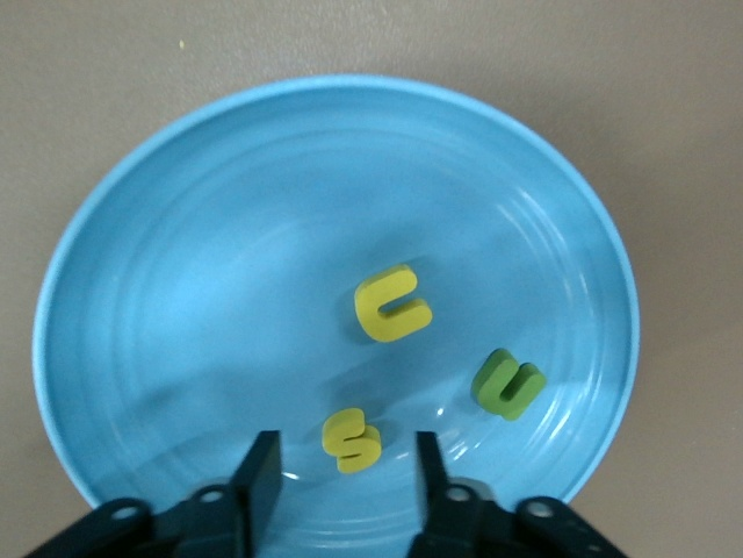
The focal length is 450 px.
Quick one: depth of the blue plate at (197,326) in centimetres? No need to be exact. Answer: about 16 centimeters
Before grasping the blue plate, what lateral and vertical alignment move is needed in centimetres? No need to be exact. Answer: 5 centimeters left, then 5 centimeters up
